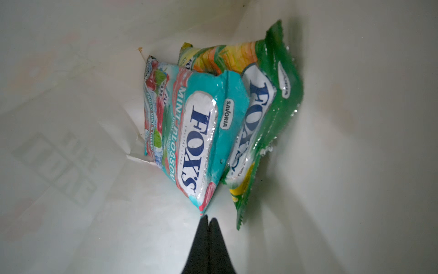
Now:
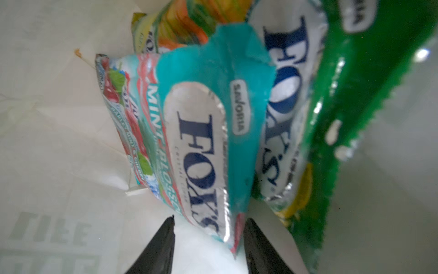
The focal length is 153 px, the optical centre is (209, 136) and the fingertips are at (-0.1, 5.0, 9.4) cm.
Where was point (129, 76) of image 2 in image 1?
[169, 77]
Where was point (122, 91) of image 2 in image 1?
[160, 84]
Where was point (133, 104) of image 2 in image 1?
[166, 94]
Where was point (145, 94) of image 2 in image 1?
[177, 91]
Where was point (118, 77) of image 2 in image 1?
[161, 75]
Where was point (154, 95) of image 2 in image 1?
[182, 93]
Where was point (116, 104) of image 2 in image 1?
[152, 91]
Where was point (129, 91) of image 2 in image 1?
[166, 86]
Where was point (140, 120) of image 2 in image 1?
[167, 106]
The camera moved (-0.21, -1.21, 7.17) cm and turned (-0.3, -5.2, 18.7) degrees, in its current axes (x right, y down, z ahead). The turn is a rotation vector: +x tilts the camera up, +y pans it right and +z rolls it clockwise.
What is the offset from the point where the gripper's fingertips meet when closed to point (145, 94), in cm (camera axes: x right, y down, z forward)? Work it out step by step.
Match in image 1: (177, 91)
Lens distortion: small, but non-square pixels can throw off triangulation
Depth by eye ≈ 8.0 cm
Right of the camera = (x - centre x) × depth / focal length = (145 - 209) × 8.0 / 153 = -3.3 cm
Down from the camera = (y - centre y) × depth / focal length = (94 - 136) × 8.0 / 153 = -2.2 cm
From the fingertips = (right, down, depth) - fingertips = (-3.3, -2.2, 8.0) - (-0.1, 5.0, 9.4) = (-3.2, -7.2, -1.4) cm
Would the fingertips close on that exact spot? no
